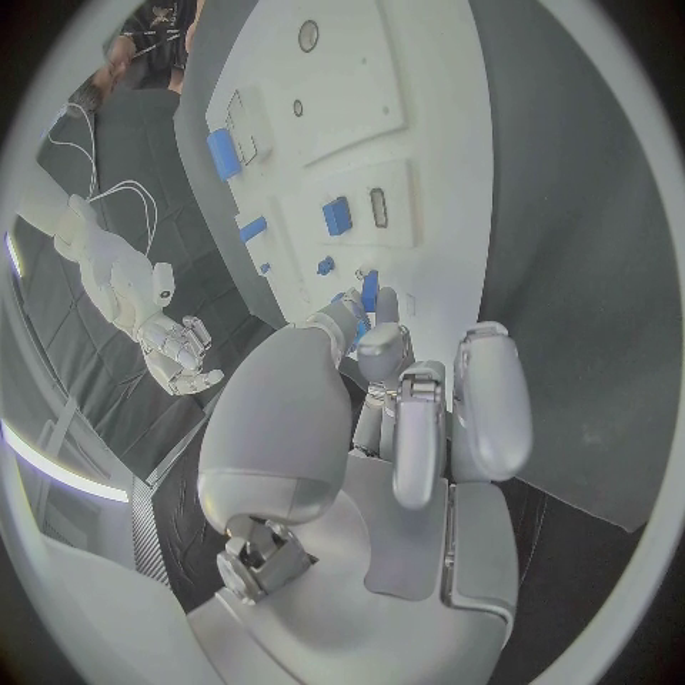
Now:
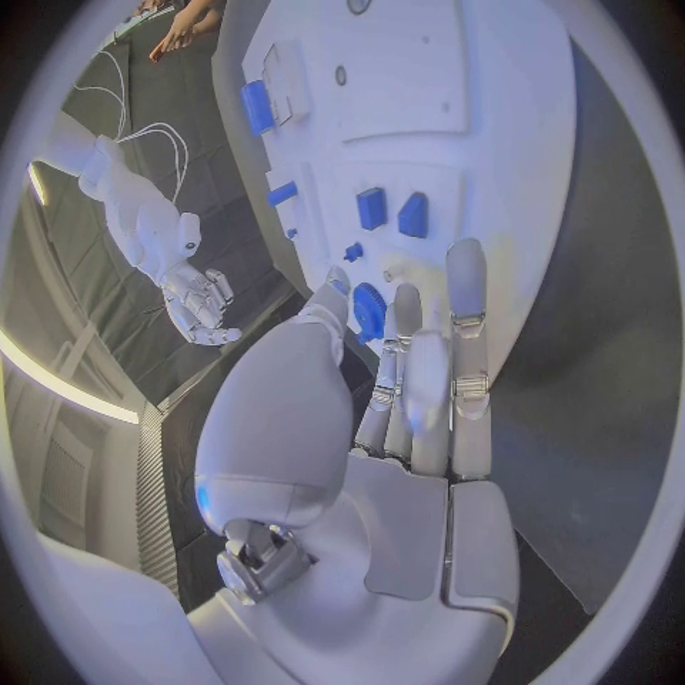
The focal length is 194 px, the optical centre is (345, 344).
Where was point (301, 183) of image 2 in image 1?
[270, 215]
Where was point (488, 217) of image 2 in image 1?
[435, 190]
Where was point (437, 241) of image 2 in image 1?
[397, 228]
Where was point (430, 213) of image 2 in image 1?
[387, 204]
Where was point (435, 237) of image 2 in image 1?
[395, 225]
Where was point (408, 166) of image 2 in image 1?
[363, 170]
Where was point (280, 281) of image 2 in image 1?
[257, 328]
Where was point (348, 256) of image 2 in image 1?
[321, 270]
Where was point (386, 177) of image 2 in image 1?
[345, 185]
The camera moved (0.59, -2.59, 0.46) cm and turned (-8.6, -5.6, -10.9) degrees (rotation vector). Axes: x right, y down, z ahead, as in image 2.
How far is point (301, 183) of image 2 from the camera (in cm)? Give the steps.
In image 1: (270, 215)
Lens distortion: too large to triangulate
Estimated depth ≈ 20.6 cm
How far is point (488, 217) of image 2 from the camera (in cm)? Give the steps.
In image 1: (435, 190)
Lens distortion: too large to triangulate
Estimated depth ≈ 7.9 cm
